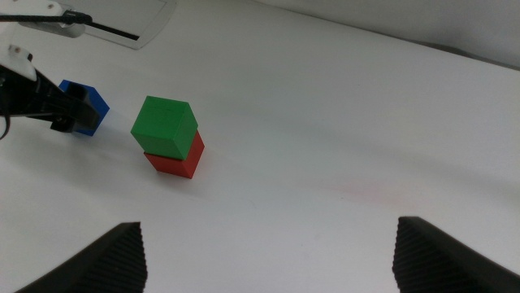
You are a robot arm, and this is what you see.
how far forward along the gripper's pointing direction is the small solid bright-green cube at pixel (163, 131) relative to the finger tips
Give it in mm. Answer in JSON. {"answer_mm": 279}
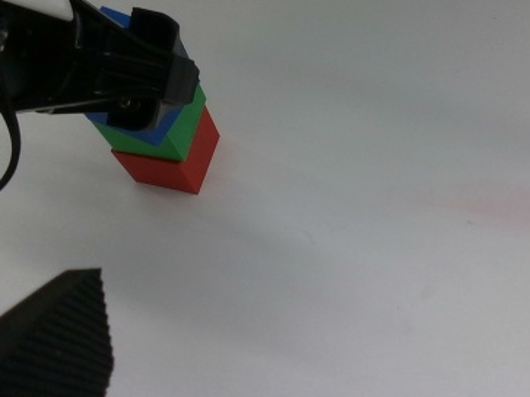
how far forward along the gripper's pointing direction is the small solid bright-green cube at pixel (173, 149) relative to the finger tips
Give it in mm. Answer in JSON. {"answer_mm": 294}
